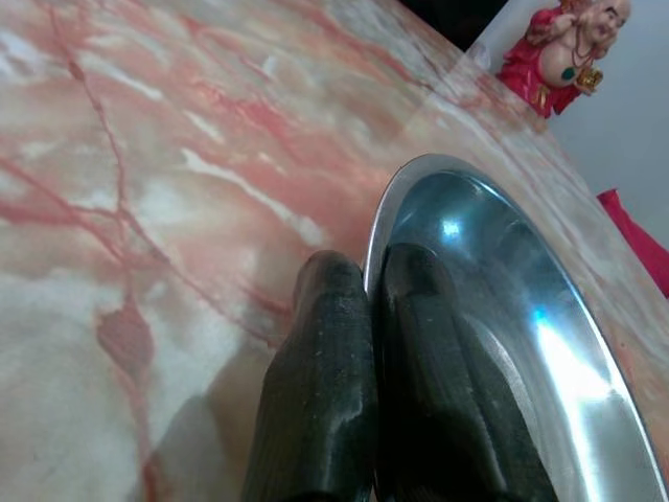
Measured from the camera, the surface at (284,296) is 161 millimeters away.
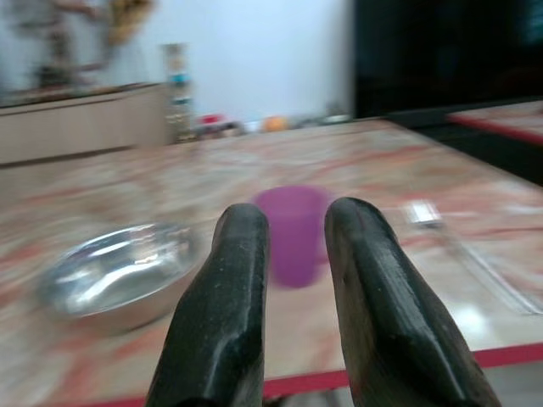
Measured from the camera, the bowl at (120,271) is 333 millimeters away.
